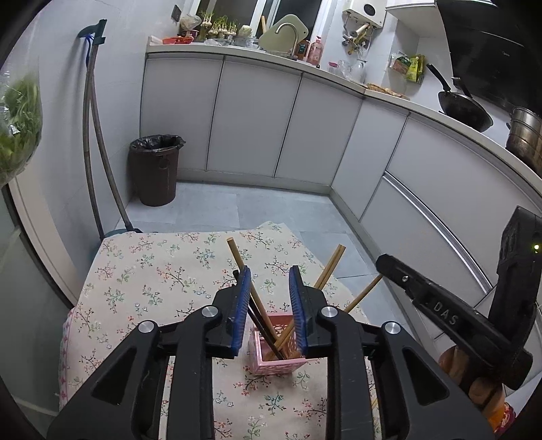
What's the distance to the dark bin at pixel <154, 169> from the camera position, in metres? About 0.794 metres.
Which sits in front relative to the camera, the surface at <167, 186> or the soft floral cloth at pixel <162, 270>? The soft floral cloth at pixel <162, 270>.
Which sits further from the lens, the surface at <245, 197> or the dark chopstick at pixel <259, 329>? The surface at <245, 197>.
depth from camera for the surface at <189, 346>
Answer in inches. About 2.4 inches.
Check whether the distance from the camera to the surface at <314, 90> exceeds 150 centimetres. No.
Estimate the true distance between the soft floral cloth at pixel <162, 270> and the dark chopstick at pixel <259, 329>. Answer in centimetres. About 23.7 centimetres.
